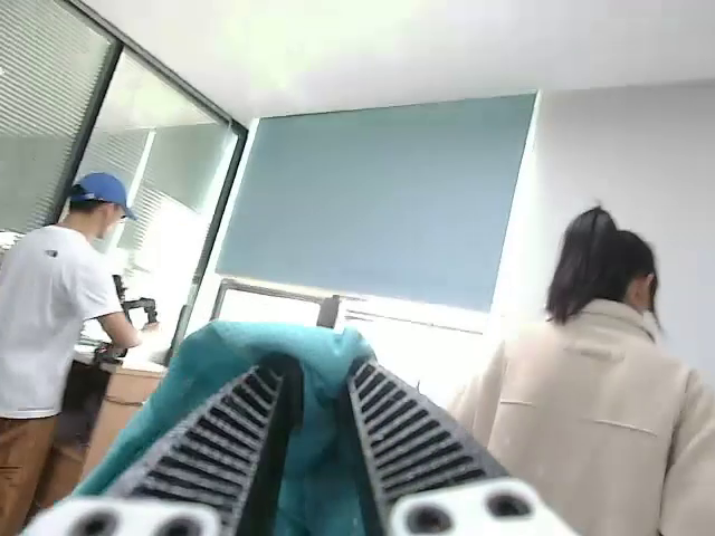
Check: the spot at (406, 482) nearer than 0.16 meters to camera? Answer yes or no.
yes

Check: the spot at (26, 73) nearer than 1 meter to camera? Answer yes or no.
no

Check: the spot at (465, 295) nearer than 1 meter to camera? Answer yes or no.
no

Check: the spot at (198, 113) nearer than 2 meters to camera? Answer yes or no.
no

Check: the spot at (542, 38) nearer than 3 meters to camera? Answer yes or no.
yes

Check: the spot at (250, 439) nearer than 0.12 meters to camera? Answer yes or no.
yes

